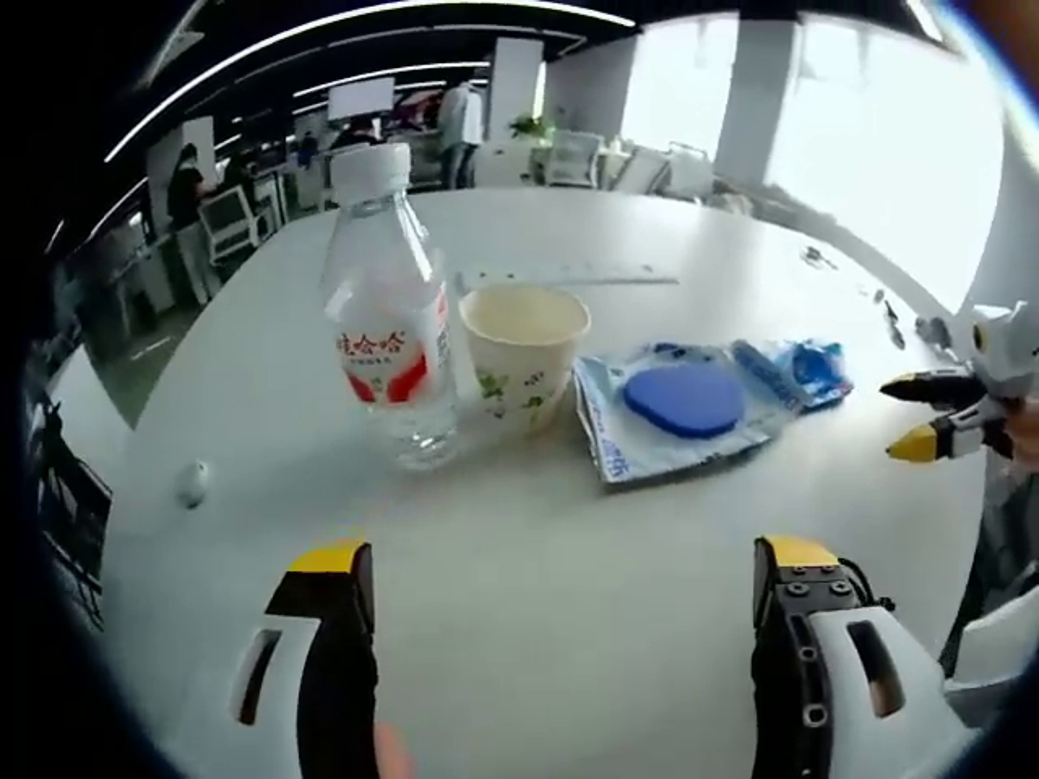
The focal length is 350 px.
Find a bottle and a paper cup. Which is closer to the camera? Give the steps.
Bottle: pixel (383, 291), depth ≈ 11.8 cm
Paper cup: pixel (525, 328), depth ≈ 22.3 cm
Comparison: 11.8 < 22.3
Answer: bottle
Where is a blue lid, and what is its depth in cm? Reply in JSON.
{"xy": [694, 401], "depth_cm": 25.0}
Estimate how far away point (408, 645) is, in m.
0.127
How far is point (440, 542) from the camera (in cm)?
17.0
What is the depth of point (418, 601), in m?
0.145
